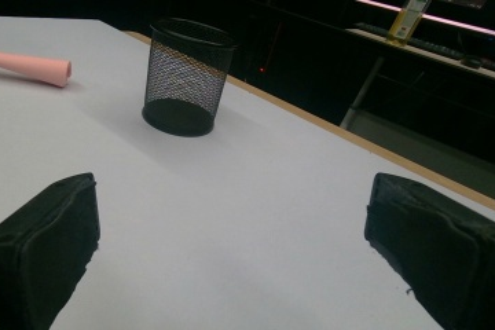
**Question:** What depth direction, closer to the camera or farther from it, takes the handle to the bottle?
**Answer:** Farther.

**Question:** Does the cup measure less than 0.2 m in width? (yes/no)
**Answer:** Yes.

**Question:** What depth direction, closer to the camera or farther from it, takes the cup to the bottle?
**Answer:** Farther.

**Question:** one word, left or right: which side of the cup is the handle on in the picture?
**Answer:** Left.

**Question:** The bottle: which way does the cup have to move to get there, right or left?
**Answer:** Right.

